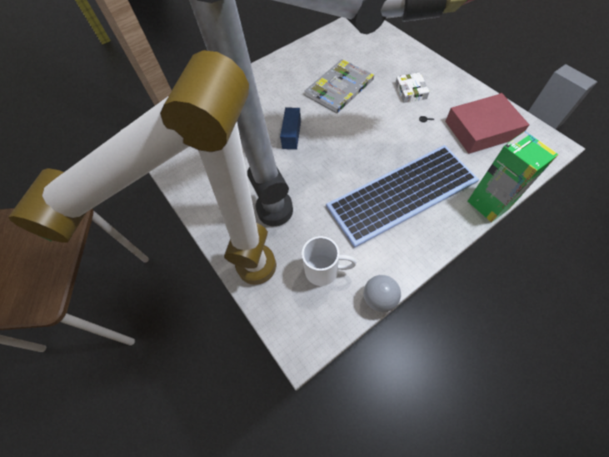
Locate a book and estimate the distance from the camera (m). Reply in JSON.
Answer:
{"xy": [339, 85], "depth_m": 1.002}

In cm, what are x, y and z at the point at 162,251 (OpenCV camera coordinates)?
(-68.3, 11.1, 164.3)

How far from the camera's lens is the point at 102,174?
38.3cm

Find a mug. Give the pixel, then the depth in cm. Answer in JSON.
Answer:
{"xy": [323, 258], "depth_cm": 75.4}

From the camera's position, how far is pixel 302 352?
665 millimetres

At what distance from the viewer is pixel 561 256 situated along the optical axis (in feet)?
4.946

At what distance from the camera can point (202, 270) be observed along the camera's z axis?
1.582m

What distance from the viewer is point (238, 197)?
18.47 inches

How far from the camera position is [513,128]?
2.761 feet

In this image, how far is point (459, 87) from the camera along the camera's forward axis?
39.07 inches

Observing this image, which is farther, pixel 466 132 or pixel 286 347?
pixel 466 132

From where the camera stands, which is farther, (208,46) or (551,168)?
(551,168)

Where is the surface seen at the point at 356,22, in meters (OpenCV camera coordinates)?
(0.090, -0.352, 0.583)

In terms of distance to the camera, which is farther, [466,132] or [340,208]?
[466,132]

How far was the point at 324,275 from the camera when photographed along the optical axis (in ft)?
2.213

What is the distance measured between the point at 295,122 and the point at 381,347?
0.961 m

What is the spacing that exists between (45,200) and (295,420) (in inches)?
46.07

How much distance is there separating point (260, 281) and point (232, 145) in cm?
39.5

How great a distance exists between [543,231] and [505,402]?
0.807 meters

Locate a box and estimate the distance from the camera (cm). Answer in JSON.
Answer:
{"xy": [486, 123], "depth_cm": 85.6}
